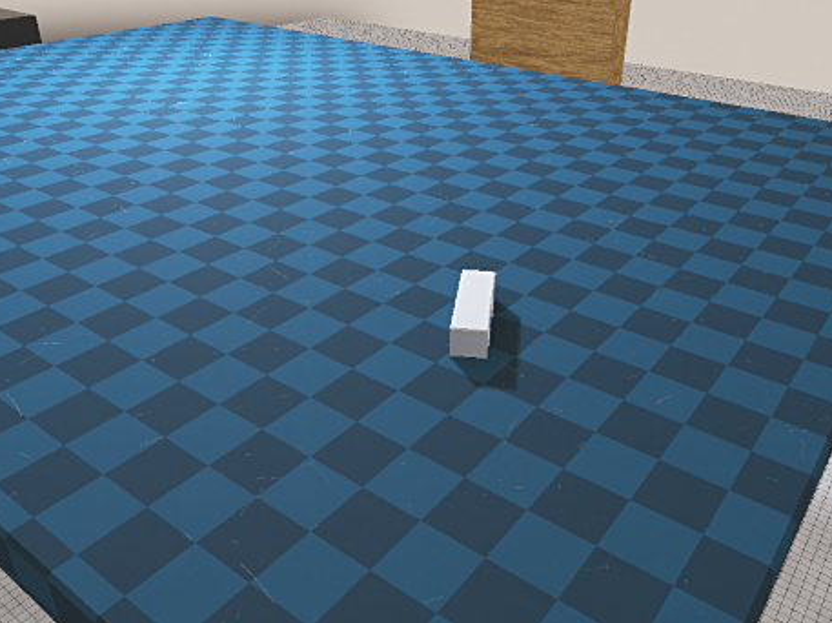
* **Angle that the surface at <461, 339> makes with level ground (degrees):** 89
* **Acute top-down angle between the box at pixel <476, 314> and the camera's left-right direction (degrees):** 81
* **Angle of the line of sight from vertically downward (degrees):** 59
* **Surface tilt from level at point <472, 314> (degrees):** 0
